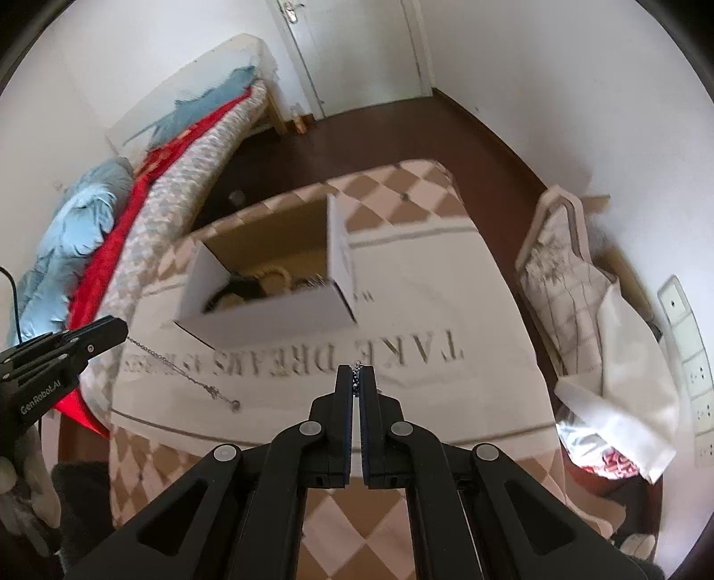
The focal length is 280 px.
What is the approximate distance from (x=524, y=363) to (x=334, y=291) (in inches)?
6.97

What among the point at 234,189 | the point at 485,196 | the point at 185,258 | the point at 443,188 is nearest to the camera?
the point at 443,188

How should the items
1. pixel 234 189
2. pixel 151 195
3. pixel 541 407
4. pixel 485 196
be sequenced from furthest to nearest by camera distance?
pixel 234 189, pixel 485 196, pixel 151 195, pixel 541 407

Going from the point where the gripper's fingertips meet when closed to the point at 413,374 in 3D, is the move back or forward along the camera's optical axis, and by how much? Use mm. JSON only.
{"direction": "forward", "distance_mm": 99}

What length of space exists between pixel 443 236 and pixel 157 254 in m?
0.62

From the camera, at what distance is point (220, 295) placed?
0.979ft

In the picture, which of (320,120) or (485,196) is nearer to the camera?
(485,196)

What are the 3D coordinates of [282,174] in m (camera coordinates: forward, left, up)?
(1.409, 0.411, 0.734)

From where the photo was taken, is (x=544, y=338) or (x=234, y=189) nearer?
(x=544, y=338)

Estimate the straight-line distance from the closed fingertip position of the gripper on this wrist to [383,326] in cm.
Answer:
13.4

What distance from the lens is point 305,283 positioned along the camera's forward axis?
1.011ft

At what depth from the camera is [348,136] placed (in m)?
1.48

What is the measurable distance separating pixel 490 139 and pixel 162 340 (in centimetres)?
151.8

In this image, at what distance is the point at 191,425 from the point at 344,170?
4.250 feet

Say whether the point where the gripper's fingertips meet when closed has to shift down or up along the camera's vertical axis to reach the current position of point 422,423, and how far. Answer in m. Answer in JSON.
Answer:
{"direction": "down", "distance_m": 0.061}

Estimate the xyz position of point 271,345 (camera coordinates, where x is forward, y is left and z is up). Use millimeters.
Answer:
(281, 89, -45)

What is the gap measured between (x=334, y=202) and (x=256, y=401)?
0.707ft

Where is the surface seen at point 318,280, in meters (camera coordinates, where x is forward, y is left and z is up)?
(0.307, 0.041, 0.026)

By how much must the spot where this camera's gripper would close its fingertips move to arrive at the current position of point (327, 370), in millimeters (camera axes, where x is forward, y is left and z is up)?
(121, 26, -26)

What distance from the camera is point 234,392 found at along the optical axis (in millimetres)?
261

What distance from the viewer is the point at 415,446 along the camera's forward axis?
0.07 meters

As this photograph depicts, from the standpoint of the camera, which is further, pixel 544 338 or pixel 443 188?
pixel 544 338

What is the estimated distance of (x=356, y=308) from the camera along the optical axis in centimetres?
27.8

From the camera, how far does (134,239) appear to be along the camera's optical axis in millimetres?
527

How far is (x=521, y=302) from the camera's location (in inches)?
26.91

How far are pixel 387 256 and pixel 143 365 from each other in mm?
385

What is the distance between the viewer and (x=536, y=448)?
16.4 cm
